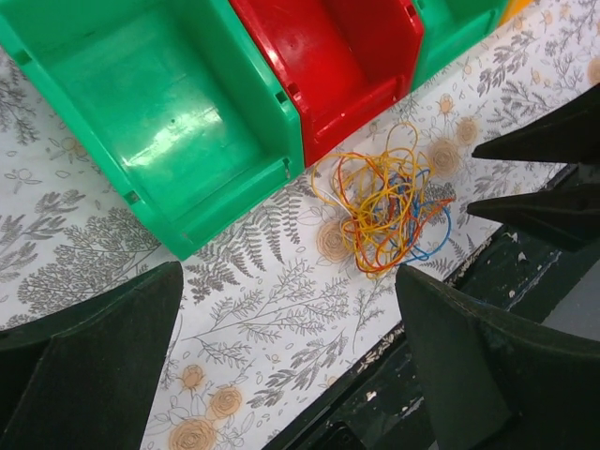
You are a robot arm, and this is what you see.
<question>please estimate depth for pixel (x=472, y=432)
I need it in cm. Round it. Reply in plain English.</question>
<answer>Around 9 cm.</answer>
<question>I'm checking: pixel (x=429, y=232) further than 20 cm from the camera?</question>
<answer>yes</answer>
<question>So which is further, pixel (x=530, y=400) or pixel (x=129, y=91)? Reply in plain English.</question>
<answer>Pixel (x=129, y=91), by depth.</answer>
<question>I want the one farther from the camera, pixel (x=482, y=72) or pixel (x=257, y=282). Reply in plain English.</question>
<answer>It would be pixel (x=482, y=72).</answer>
